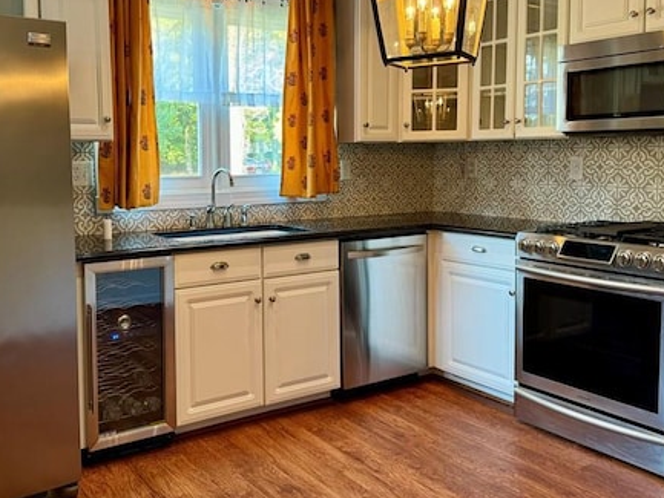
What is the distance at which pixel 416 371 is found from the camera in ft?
12.6

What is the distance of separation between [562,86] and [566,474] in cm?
178

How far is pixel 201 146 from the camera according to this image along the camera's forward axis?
11.6 feet

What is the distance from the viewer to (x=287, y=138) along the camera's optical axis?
368cm

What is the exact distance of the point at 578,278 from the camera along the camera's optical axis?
2.98 meters

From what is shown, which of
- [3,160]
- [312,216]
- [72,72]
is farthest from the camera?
[312,216]

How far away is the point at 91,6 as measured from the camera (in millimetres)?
2741

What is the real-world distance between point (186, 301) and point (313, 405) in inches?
39.0

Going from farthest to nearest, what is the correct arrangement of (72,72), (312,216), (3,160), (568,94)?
1. (312,216)
2. (568,94)
3. (72,72)
4. (3,160)

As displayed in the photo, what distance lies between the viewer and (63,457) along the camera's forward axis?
2466 millimetres

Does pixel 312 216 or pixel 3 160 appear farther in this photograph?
pixel 312 216

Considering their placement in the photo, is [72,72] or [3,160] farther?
[72,72]

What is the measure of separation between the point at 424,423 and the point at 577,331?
85 cm

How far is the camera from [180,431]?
3.05m

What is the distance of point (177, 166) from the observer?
3453 mm

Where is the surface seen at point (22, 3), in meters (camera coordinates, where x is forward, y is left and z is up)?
(2.59, 1.30, 1.03)

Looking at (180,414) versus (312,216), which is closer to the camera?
(180,414)

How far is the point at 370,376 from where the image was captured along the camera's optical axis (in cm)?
361

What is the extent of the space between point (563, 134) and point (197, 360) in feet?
6.85

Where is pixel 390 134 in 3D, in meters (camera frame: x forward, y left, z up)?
(3.91, -0.35, 0.69)

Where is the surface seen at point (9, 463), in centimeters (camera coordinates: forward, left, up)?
(235, 117, -78)

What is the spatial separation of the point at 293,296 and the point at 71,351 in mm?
1149

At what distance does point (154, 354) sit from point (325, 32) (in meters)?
2.09
